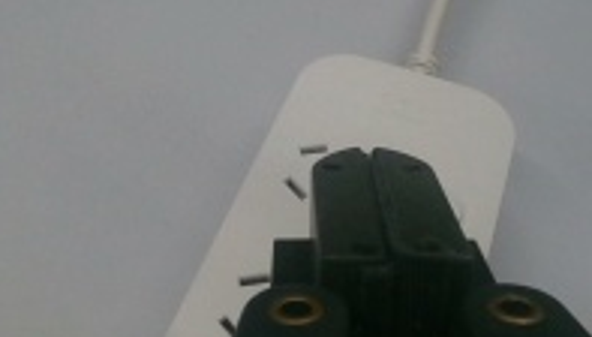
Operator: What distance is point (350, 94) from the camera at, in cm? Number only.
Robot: 19.4
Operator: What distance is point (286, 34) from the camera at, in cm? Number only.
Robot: 25.0
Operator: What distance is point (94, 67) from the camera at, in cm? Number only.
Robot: 23.8
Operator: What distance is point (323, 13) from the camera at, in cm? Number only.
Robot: 25.7
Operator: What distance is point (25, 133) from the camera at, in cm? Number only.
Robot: 22.1
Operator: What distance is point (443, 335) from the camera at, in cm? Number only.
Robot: 7.8
